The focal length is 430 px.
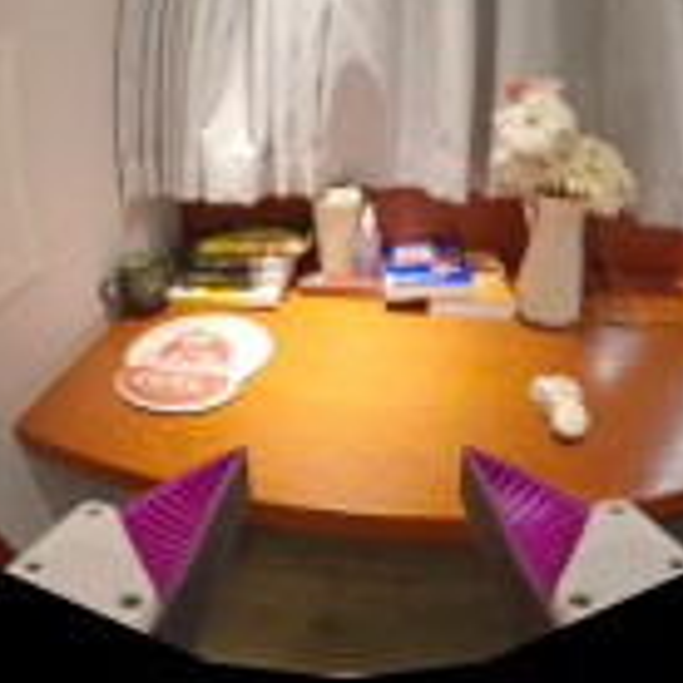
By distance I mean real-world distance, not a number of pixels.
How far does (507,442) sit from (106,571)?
458 mm

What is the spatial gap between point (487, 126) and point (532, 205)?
0.525ft

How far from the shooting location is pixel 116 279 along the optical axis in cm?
67.9

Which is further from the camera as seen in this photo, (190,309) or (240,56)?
(190,309)

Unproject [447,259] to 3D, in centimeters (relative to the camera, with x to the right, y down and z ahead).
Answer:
(19.4, -14.5, 76.0)

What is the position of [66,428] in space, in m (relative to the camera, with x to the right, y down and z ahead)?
(-0.357, 0.125, 0.476)

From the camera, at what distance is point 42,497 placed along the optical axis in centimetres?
50.9

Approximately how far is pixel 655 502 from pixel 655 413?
154 millimetres

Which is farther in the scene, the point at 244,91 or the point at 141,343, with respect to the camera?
the point at 141,343

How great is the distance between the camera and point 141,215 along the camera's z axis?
2.486 feet

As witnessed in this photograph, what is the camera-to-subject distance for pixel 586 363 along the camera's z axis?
57.0cm

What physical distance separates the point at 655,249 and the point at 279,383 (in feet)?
2.807

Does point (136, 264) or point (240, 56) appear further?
point (136, 264)

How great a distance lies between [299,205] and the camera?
85.3 cm

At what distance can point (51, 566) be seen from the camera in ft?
0.235

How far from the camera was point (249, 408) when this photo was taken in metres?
0.528

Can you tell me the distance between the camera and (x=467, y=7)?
48.7 centimetres

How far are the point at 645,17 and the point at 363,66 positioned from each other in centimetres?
54.9

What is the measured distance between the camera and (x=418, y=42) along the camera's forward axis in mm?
638

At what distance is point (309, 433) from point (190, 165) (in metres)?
0.454

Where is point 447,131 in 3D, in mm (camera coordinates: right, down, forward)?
(166, -322, 601)
